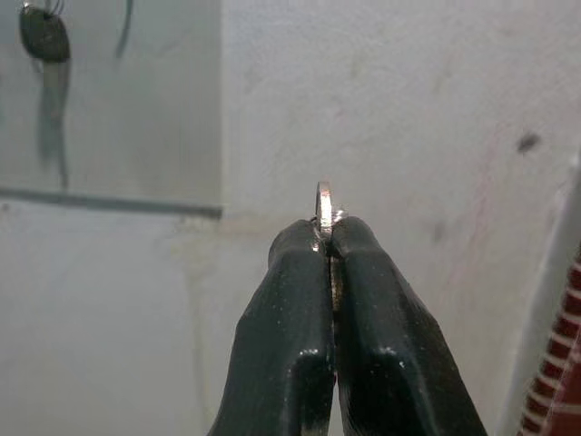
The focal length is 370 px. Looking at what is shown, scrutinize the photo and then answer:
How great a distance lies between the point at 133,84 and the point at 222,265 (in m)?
0.177

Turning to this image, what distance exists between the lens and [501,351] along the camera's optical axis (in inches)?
13.44

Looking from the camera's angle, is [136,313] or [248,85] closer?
[248,85]

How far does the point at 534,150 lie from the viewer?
0.285m

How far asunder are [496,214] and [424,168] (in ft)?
0.237

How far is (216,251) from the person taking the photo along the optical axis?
0.352 meters

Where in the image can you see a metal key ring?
[324,203]

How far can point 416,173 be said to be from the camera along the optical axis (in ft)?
0.993

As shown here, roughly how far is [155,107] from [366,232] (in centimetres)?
27.1

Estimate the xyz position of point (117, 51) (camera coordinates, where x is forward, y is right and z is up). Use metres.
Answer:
(0.295, -0.138, 0.131)

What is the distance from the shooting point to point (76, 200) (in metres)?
0.355

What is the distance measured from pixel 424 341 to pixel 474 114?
27.1cm

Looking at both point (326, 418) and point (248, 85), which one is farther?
point (248, 85)

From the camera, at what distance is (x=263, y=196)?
1.065ft

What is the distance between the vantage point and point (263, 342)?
0.059 m

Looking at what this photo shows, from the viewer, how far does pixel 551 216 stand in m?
0.299

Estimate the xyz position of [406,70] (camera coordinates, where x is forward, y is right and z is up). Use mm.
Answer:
(278, 88, 109)
